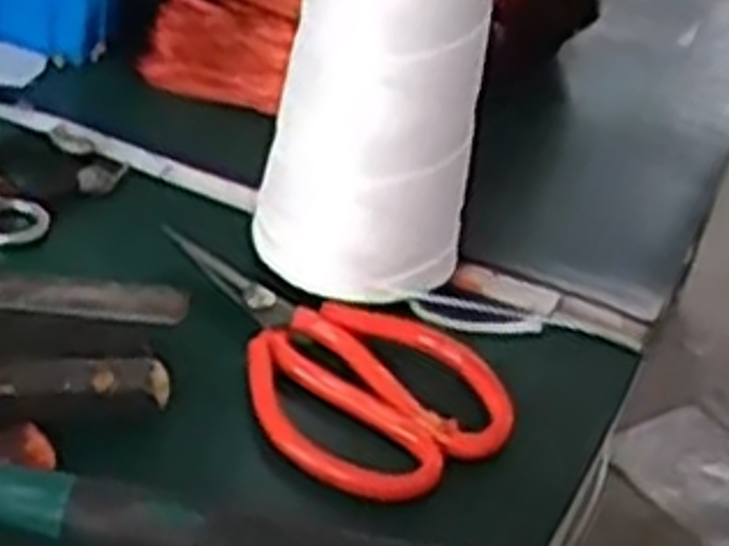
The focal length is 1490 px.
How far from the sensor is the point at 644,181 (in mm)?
841

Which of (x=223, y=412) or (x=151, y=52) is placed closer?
(x=223, y=412)

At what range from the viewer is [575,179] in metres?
0.855

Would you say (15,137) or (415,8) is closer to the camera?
(415,8)

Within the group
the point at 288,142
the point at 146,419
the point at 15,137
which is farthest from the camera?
the point at 15,137

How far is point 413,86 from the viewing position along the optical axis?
57.7 centimetres

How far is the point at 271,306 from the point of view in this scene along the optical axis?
582mm

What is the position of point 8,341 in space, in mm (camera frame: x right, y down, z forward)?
(-136, 26, 561)

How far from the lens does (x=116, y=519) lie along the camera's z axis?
0.469 m

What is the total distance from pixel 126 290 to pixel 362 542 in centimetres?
16.3

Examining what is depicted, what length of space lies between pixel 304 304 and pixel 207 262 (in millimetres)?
45

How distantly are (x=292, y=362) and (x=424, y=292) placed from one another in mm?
72

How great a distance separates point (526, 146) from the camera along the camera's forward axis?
835mm

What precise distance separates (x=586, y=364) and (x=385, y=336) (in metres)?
0.085

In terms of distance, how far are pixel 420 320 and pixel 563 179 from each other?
279 mm

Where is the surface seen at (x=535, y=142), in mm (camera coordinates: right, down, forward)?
(94, -72, 834)

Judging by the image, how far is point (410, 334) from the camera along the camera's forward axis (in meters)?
0.588

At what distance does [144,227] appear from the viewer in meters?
0.625

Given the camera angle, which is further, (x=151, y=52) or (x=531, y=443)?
(x=151, y=52)

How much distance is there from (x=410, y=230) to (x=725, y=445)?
124.3 centimetres

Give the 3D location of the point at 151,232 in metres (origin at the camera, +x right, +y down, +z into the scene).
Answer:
(-0.090, -0.017, 0.623)

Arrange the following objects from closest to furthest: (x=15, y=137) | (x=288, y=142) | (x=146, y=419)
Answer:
(x=146, y=419), (x=288, y=142), (x=15, y=137)

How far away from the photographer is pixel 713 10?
0.905 metres
